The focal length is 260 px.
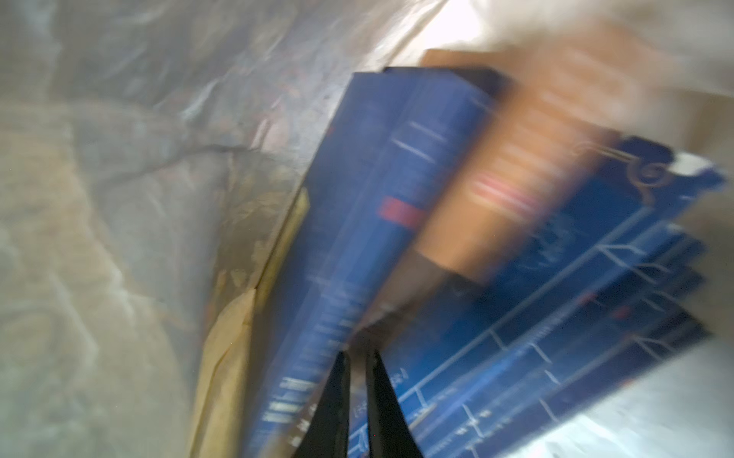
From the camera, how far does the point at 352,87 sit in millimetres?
132

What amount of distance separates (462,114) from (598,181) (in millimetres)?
58

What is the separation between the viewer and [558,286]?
0.092m

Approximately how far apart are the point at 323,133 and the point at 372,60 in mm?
45

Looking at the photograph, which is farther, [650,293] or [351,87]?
[351,87]

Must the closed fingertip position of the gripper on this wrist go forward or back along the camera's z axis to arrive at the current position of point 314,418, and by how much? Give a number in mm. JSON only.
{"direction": "back", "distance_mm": 29}

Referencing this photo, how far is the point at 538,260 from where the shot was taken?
9.8 centimetres

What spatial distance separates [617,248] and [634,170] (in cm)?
2.4

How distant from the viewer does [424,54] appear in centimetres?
13.9

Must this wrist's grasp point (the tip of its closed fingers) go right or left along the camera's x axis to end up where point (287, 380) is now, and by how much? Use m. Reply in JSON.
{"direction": "left", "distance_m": 0.027}

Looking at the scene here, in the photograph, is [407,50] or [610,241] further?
[407,50]

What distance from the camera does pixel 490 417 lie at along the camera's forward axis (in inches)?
4.07

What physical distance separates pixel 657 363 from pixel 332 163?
134mm

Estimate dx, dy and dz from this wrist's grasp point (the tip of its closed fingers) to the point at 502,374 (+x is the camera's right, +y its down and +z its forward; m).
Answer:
(0.056, 0.005, 0.005)

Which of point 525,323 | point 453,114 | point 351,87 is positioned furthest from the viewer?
point 351,87

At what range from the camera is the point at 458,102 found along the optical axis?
0.071 m

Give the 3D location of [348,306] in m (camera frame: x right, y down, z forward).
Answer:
(-0.004, 0.027, 0.089)

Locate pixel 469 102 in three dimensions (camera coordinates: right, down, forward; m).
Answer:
(0.031, -0.031, 0.071)

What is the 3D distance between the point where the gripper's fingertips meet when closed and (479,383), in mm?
49

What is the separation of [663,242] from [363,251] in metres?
0.088

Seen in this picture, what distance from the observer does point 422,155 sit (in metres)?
0.075

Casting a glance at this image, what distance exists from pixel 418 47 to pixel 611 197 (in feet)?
0.359

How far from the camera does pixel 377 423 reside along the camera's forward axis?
0.214 ft

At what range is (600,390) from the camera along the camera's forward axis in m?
0.088

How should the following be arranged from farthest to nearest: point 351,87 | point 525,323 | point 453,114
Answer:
point 351,87 → point 525,323 → point 453,114

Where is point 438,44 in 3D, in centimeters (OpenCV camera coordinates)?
(4.2, -8.8, 13.5)
